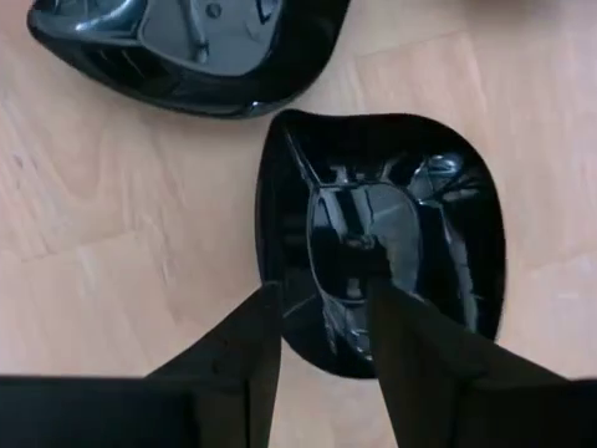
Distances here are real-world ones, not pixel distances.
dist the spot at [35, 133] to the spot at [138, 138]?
3.7 cm
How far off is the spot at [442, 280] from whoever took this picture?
13.2 cm
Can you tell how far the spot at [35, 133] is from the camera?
14.2 cm
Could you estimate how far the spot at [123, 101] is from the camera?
14.6 cm
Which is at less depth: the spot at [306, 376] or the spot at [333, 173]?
The spot at [333, 173]
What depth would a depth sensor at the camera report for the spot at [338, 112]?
15.4 cm
